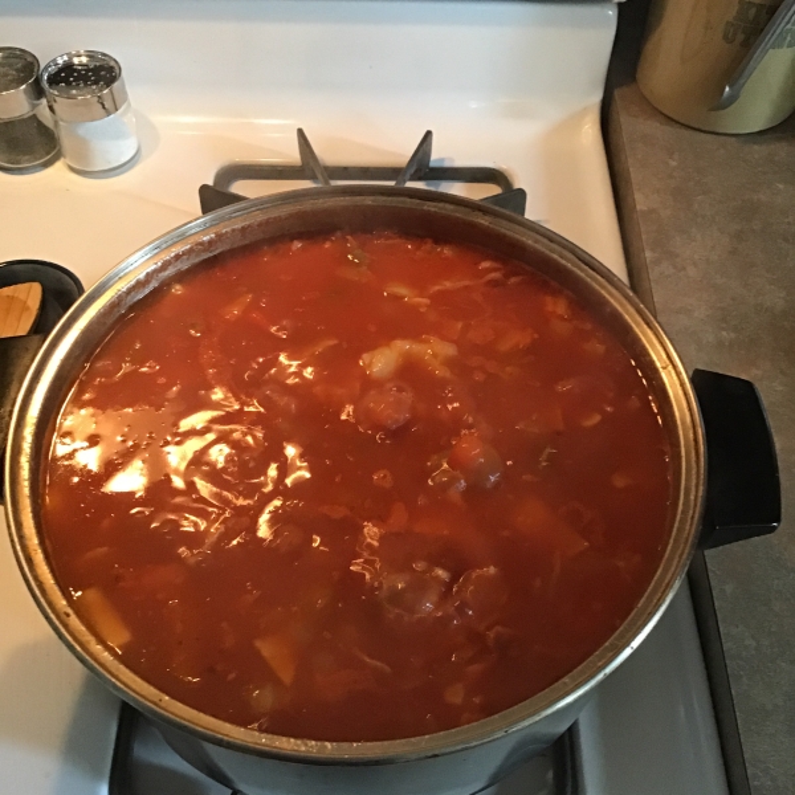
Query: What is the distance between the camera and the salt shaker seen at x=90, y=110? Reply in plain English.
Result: The picture puts the salt shaker seen at x=90, y=110 at a depth of 70.3 centimetres.
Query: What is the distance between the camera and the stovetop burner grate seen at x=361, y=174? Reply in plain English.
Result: The picture puts the stovetop burner grate seen at x=361, y=174 at a depth of 73.4 centimetres.
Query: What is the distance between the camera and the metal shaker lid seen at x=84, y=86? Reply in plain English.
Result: The picture puts the metal shaker lid seen at x=84, y=86 at a depth of 70.4 centimetres.
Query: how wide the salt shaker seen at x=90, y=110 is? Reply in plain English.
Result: A gripper closing on the salt shaker seen at x=90, y=110 needs an opening of about 4.1 centimetres.
